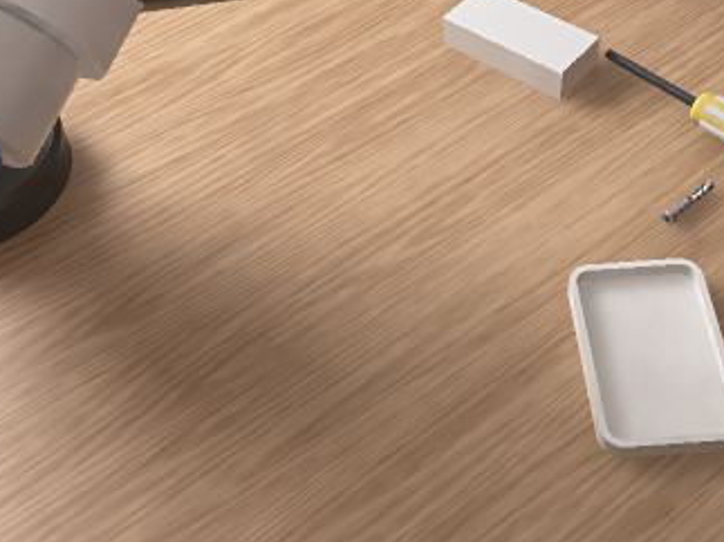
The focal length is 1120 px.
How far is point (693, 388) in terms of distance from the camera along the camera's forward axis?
24.24 inches

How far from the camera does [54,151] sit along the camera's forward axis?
2.359ft

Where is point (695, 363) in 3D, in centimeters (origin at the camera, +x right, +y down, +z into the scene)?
(18.6, 5.1, 62.5)

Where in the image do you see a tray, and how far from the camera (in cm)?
[655,359], 62.9 cm

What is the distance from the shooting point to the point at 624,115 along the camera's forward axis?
2.468 ft

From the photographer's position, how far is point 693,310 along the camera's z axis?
2.124 ft

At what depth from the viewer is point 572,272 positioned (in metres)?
0.659

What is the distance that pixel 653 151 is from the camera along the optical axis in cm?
73.0

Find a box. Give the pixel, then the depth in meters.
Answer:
[521,41], 0.767 meters

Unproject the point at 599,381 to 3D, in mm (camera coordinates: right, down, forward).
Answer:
(131, 60, 622)

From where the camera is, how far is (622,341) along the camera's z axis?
637 mm

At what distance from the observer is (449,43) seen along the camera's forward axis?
31.65 inches
